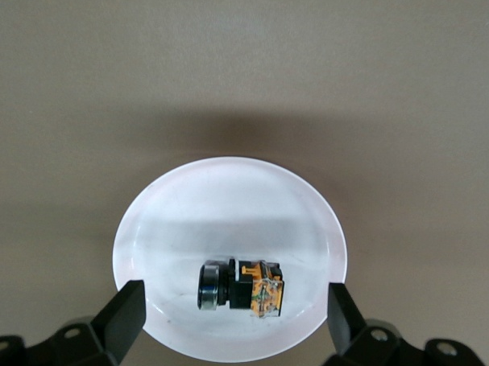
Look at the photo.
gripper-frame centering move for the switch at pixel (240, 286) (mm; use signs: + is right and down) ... -3, 33
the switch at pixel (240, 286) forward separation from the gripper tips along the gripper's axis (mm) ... 71
